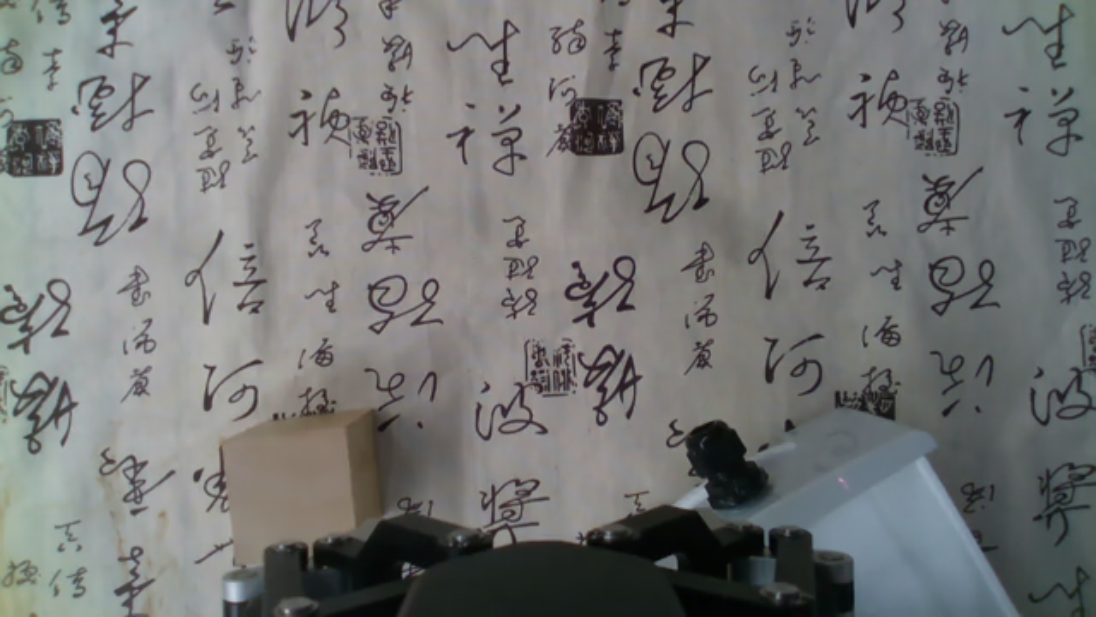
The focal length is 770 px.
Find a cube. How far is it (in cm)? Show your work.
Position in the image: (302, 477)
Opposite edges: (229, 495), (377, 479)
Size in the image = √((377 - 229)² + (495 - 479)²) = 149 px
True size ≈ 7.1 cm
Distance = focal length · true size / size in the image = 770 · 7.1 / 149 = 36.7 cm
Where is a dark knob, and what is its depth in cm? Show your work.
Position in the image: (737, 479)
Opposite edges: (707, 422), (744, 503)
Size in the image = √((744 - 707)² + (503 - 422)²) = 89 px
True size ≈ 3.8 cm
Distance = focal length · true size / size in the image = 770 · 3.8 / 89 = 32.9 cm
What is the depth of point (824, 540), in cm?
42.3
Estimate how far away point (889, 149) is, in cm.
42.6
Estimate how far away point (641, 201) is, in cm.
42.0
